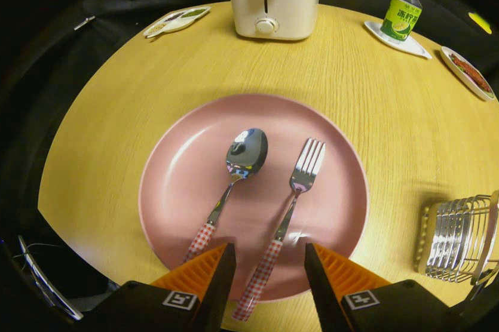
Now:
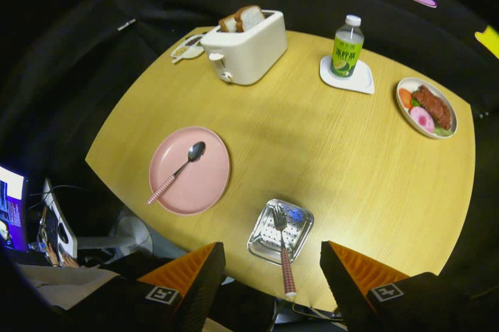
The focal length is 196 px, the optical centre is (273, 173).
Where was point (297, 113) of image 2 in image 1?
[388, 75]
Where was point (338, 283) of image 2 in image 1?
on the gripper
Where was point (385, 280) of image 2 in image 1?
on the gripper
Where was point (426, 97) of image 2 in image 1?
[463, 65]
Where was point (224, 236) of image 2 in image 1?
hidden
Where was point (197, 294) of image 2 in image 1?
on the gripper
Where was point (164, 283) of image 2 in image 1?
on the gripper
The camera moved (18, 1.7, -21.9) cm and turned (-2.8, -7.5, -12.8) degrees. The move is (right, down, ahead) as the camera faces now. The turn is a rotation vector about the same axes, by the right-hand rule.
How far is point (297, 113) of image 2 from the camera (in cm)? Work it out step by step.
In image 1: (388, 75)
Lens distortion: too large to triangulate
Estimated depth ~ 40.4 cm
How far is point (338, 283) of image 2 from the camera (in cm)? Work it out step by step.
In image 1: it moves with the camera, so can't triangulate
Estimated depth ~ 10.0 cm
